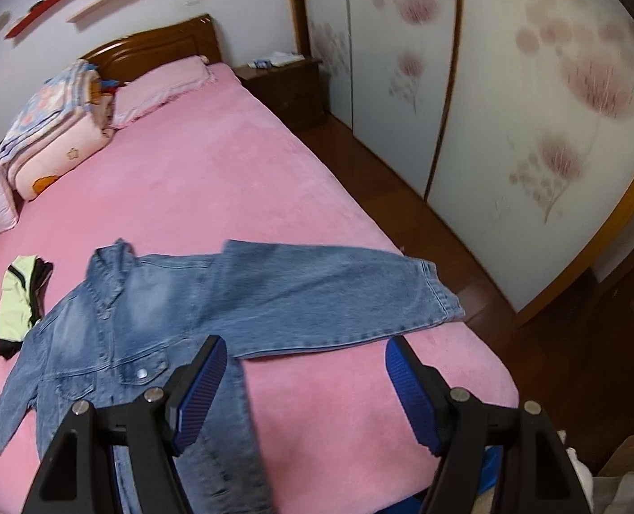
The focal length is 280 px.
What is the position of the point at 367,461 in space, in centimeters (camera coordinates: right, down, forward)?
(6.7, 26.1, 27.8)

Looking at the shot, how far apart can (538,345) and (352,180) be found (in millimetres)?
1194

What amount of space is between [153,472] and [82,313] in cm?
63.2

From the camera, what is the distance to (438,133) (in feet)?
3.114

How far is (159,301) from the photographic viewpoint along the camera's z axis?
1.484ft

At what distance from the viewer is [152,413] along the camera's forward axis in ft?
0.211

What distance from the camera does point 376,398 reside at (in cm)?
33.1

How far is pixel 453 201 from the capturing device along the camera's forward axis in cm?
105.9

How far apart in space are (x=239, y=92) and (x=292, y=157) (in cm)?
65.0

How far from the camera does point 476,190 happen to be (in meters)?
0.898

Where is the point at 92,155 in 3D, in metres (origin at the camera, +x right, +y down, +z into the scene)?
(-1.075, -0.508, 0.939)

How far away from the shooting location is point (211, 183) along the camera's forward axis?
2.102 feet

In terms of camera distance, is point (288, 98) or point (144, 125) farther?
point (288, 98)

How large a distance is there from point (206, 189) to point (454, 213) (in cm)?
97.9

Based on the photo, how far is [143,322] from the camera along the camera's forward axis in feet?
1.408

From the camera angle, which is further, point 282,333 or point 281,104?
point 281,104

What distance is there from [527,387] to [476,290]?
468mm

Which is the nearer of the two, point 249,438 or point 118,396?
point 249,438

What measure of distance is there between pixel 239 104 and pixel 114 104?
906mm

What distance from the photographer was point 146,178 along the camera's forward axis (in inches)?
28.14

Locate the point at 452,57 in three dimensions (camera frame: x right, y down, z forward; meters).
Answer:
(0.466, -0.682, 0.670)

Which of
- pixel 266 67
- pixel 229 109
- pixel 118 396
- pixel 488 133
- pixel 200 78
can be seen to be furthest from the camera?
pixel 266 67

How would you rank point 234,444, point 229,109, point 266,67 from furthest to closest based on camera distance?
1. point 266,67
2. point 229,109
3. point 234,444
